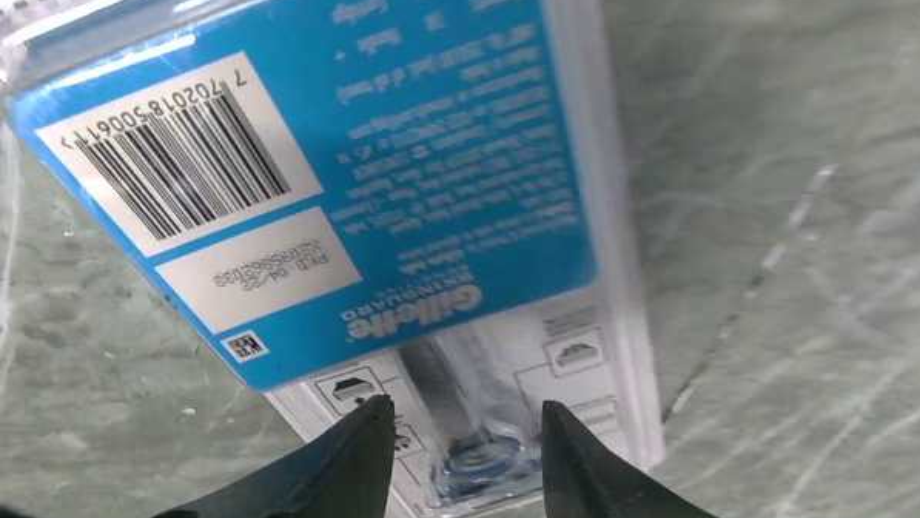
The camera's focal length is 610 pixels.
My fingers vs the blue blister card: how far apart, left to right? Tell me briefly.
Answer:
Something like 0.8 inches left.
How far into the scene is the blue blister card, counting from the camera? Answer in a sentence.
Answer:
It's about 3.9 inches away.
